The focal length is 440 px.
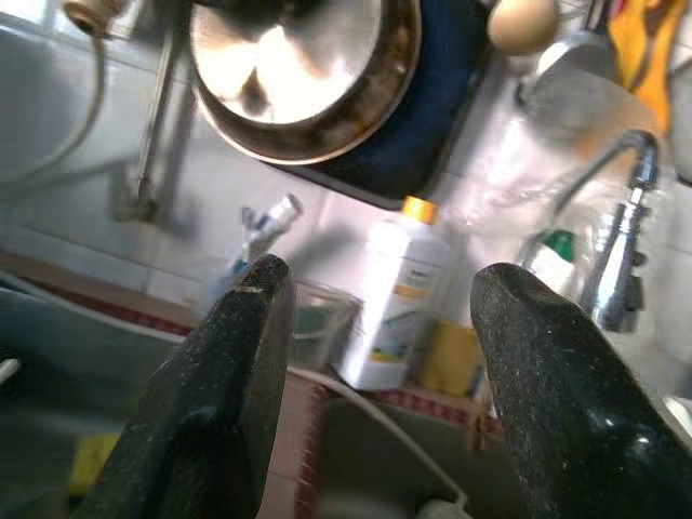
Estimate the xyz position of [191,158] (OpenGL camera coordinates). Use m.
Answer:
(-0.201, 0.121, -0.558)

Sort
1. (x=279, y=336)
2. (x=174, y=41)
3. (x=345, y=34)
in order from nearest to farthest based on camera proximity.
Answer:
(x=279, y=336) → (x=345, y=34) → (x=174, y=41)

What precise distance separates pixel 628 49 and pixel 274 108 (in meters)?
0.416

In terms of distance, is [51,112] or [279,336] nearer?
[279,336]

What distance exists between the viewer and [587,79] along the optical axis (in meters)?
0.477

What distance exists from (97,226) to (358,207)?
1.124 feet

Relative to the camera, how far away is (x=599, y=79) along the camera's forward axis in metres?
0.475

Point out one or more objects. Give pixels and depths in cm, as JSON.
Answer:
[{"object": "pan", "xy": [304, 65], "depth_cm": 46.5}]

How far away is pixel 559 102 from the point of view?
49.7cm

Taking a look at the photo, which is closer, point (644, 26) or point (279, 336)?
point (279, 336)

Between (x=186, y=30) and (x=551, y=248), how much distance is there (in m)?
0.515

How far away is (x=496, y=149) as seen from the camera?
57.0 cm

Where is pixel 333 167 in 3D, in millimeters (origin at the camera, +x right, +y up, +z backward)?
(-18, 103, -526)

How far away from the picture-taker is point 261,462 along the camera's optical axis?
0.069 metres

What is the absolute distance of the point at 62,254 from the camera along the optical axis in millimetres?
568

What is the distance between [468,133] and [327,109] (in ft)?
0.674

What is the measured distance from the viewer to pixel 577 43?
46.3 centimetres

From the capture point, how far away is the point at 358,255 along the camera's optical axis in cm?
58.5
